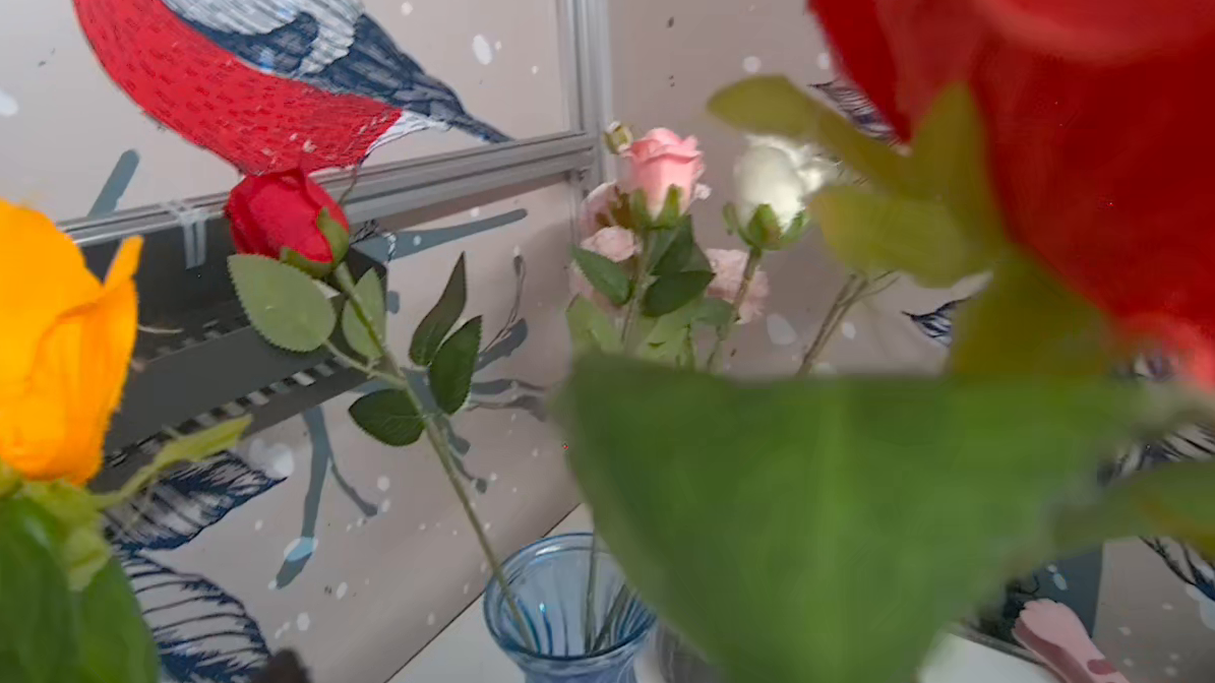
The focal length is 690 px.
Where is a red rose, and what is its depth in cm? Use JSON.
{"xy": [275, 204], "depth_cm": 34.1}
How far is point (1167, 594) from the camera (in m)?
0.57
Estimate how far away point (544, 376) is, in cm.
80.6
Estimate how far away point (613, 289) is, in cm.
45.7
